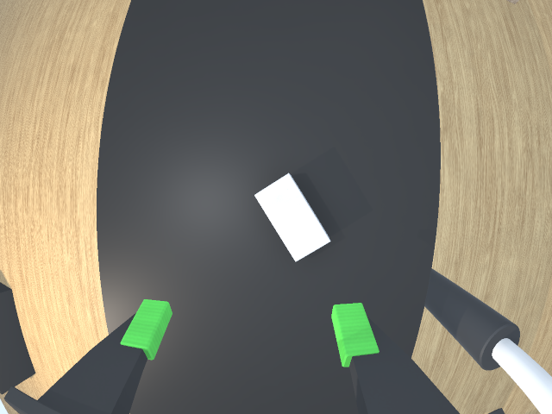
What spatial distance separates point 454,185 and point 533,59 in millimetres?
1047

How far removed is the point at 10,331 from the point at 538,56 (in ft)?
14.231

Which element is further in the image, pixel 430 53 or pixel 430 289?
pixel 430 289

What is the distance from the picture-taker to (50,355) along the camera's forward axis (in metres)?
1.396

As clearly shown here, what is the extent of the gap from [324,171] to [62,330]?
6.835 ft

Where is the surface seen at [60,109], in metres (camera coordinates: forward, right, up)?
(1.241, -1.362, 0.620)

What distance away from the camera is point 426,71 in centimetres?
29.9

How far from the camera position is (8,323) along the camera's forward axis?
1.311 m

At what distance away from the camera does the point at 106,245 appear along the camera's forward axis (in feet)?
1.224

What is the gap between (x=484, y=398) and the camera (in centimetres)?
100.1

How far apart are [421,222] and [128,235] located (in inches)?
16.41

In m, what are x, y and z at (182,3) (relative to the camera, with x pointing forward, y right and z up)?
(0.337, -0.155, 0.336)

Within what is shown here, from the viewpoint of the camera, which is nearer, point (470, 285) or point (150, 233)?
point (150, 233)

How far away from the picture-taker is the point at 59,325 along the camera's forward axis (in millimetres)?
1338

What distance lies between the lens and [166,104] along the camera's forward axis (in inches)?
13.68

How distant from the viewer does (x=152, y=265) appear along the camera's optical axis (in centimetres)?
36.3
